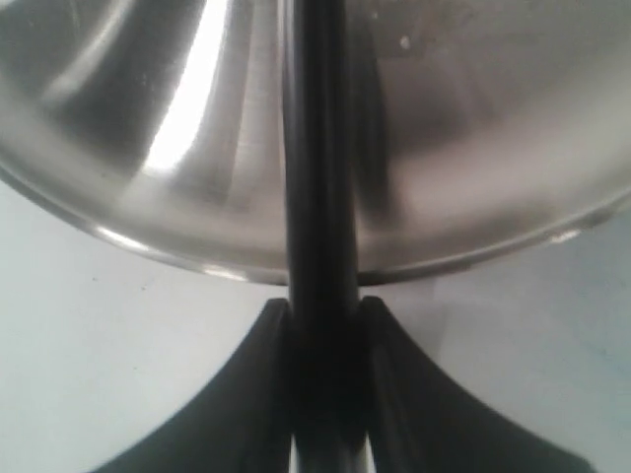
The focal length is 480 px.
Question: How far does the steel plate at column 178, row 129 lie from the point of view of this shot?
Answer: It's about 122 mm away.

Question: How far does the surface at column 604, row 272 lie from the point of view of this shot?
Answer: It's about 115 mm away.

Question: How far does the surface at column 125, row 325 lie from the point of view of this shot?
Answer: It's about 142 mm away.

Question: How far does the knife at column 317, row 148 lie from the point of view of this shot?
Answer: It's about 94 mm away.

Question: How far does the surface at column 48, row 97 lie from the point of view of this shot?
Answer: It's about 123 mm away.

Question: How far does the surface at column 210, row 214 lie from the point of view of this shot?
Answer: It's about 124 mm away.

